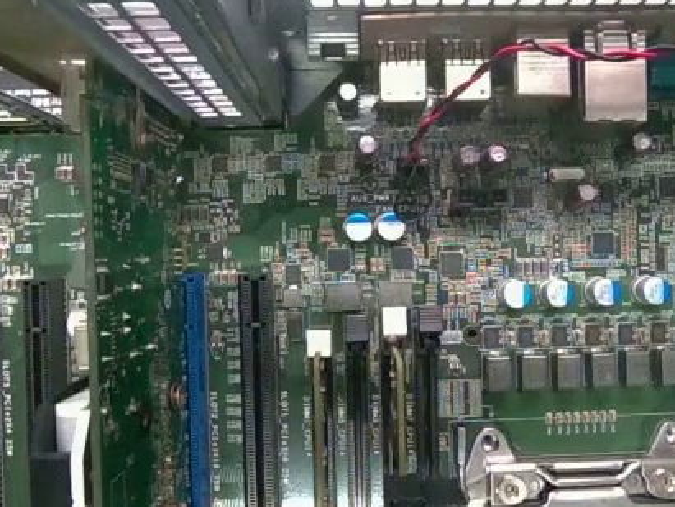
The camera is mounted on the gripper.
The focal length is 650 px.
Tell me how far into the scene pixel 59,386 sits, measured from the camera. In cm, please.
19.2 cm.
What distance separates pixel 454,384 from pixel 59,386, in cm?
11.5 cm.
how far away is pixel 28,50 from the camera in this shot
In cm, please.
11.9 cm.
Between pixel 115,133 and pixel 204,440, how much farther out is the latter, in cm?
5.6 cm.
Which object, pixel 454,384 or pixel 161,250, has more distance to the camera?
Pixel 454,384.
